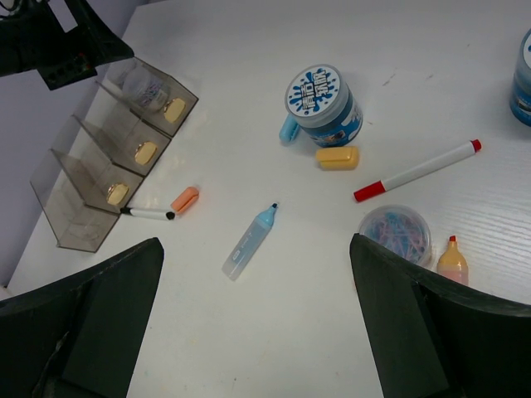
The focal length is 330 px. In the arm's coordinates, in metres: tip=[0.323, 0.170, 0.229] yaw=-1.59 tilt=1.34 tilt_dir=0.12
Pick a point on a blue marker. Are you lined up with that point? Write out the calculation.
Blue marker: at (259, 230)
Where the gripper would land if lowered vertically: (372, 298)
Gap right in the image ≈ -0.115 m
Gap up in the image ≈ 0.085 m
Image right, in the arm's axes = (cos(yaw), sin(yaw)) = (cos(-1.59), sin(-1.59)) = (-0.019, -1.000)
Image up, in the arm's axes = (-sin(yaw), cos(yaw)) = (1.000, -0.019)
Move = gap right × image right + gap up × image up = -0.115 × (-0.019, -1.000) + 0.085 × (1.000, -0.019) = (0.087, 0.113) m
Target = tip + move = (0.323, 0.170) + (0.087, 0.113) = (0.410, 0.283) m
Length of the move = √(0.087² + 0.113²) = 0.143 m
Lined up (within 0.02 m)? 0.143 ≥ 0.02, so no
